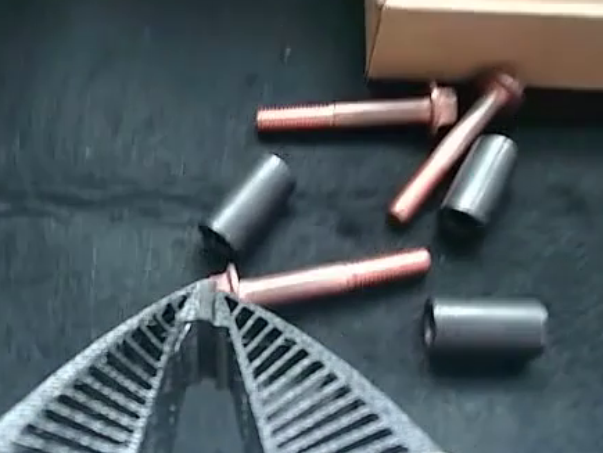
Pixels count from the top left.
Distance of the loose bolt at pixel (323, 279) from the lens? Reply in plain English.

7.8 in or so.

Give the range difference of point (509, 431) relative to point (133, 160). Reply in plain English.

Something like -1.6 in.

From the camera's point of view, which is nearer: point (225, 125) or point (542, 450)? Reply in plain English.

The nearer one is point (542, 450).

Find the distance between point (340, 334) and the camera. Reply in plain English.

7.8 in.

